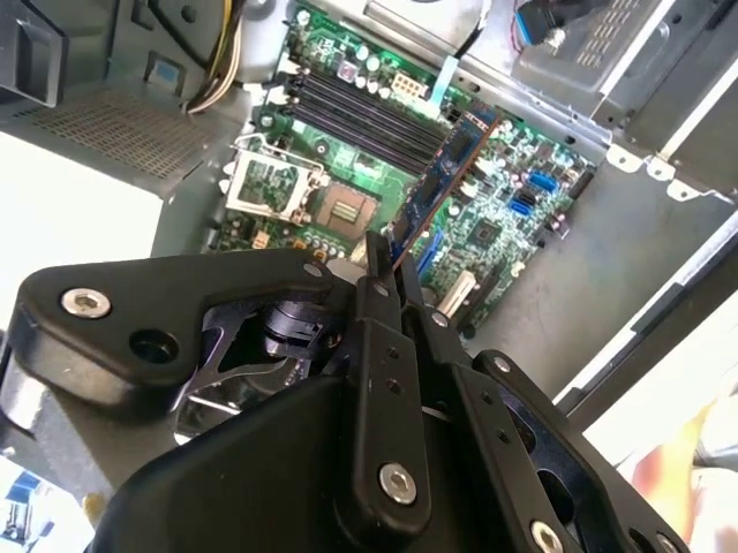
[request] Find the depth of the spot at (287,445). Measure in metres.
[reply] 0.069 metres
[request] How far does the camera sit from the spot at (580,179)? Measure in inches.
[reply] 13.6 inches
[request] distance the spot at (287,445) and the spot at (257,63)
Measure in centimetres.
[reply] 31.0 centimetres
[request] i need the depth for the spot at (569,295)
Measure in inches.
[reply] 12.8 inches
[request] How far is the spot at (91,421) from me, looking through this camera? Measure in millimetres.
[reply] 64 millimetres
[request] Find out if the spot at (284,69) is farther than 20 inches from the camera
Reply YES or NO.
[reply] NO
